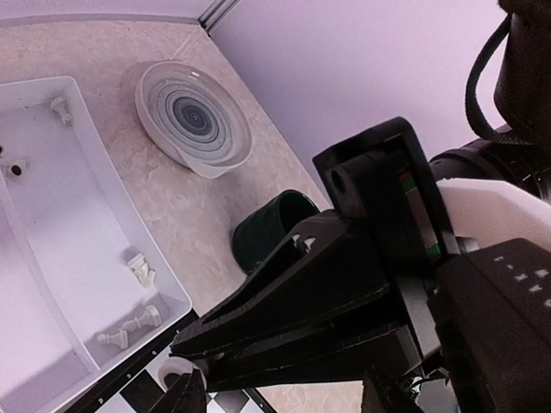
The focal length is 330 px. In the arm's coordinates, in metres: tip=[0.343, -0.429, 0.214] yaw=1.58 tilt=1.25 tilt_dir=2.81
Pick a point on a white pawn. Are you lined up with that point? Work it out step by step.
White pawn: at (150, 319)
Spot straight below the gripper: (244, 393)
Offset right in the image: about 0.026 m (measured in the arm's xy plane; from this camera angle, the point appears left of the landing spot)
Offset up in the image: about 0.079 m
Image right, in the arm's axes = (cos(yaw), sin(yaw)) = (cos(1.58), sin(1.58)) = (-0.009, 1.000)
Image up, in the arm's axes = (-sin(yaw), cos(yaw)) = (-1.000, -0.009)
Move = offset right * image right + offset up * image up = 0.026 * (-0.009, 1.000) + 0.079 * (-1.000, -0.009) = (-0.079, 0.025) m
New position = tip + move = (0.343, -0.429) + (-0.079, 0.025) = (0.264, -0.404) m
Length of the move = sqrt((-0.079)^2 + 0.025^2) = 0.083 m
Lined up (within 0.02 m)? 0.083 >= 0.02, so no
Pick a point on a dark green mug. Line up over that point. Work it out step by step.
Dark green mug: at (257, 235)
Spot straight below the gripper: (244, 393)
Offset right in the image: about 0.116 m
Offset up in the image: about 0.193 m
Image right, in the arm's axes = (cos(yaw), sin(yaw)) = (cos(1.58), sin(1.58)) = (-0.009, 1.000)
Image up, in the arm's axes = (-sin(yaw), cos(yaw)) = (-1.000, -0.009)
Move = offset right * image right + offset up * image up = 0.116 * (-0.009, 1.000) + 0.193 * (-1.000, -0.009) = (-0.194, 0.114) m
New position = tip + move = (0.343, -0.429) + (-0.194, 0.114) = (0.149, -0.315) m
Length of the move = sqrt((-0.194)^2 + 0.114^2) = 0.225 m
Lined up to begin with (within 0.02 m)? 0.225 >= 0.02, so no
